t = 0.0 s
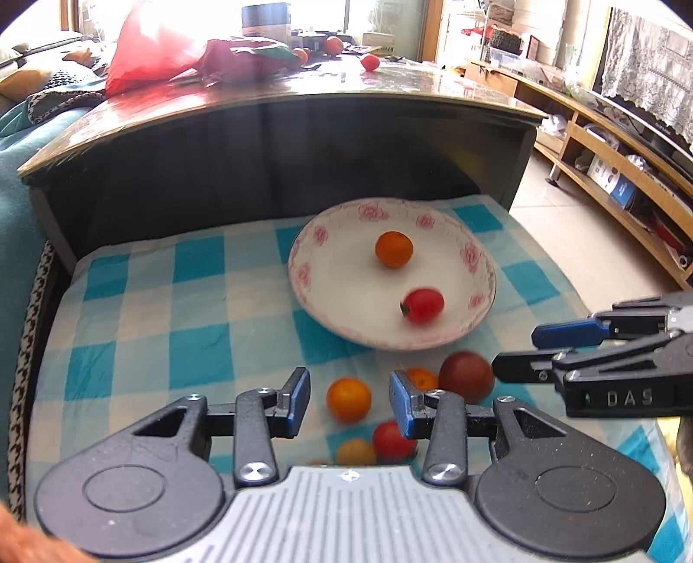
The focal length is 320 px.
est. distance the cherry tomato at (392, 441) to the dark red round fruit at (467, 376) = 7 cm
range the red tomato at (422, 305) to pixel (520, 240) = 21 cm
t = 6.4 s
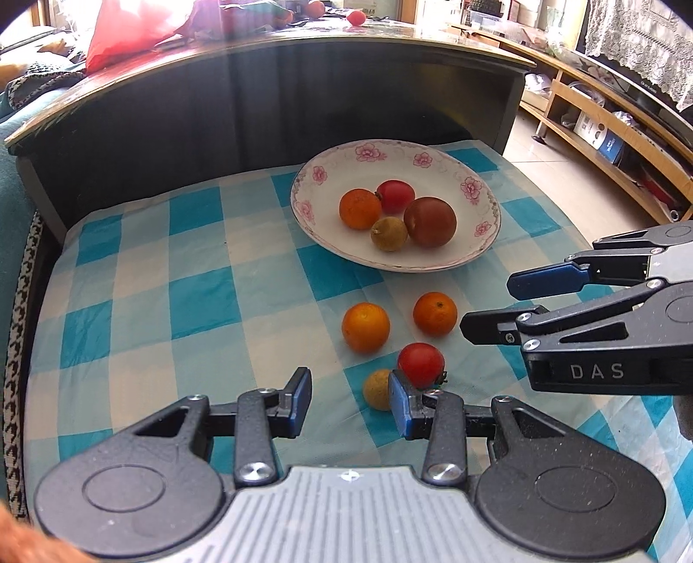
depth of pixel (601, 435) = 17 cm
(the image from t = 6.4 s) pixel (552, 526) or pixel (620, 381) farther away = Pixel (620, 381)
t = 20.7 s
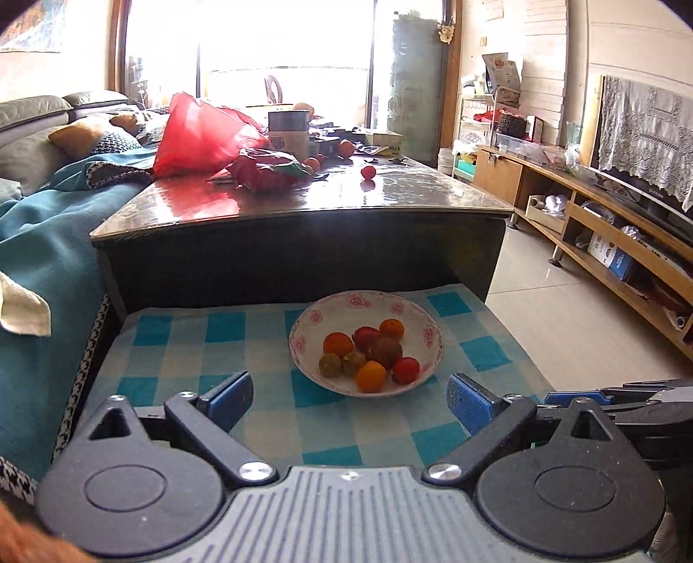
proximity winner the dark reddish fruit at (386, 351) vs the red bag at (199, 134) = The dark reddish fruit
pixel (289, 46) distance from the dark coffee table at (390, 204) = 267 cm
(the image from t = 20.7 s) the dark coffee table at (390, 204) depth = 42 cm
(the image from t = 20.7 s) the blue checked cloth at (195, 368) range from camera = 36 cm
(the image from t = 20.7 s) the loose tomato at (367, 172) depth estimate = 54 cm
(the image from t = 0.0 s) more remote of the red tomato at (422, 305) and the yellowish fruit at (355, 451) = The red tomato
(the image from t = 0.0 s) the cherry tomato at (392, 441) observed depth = 19 cm
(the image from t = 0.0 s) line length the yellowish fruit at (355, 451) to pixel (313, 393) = 6 cm
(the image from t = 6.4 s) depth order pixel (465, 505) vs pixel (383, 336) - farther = Pixel (383, 336)
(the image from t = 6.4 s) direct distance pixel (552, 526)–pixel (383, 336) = 16 cm
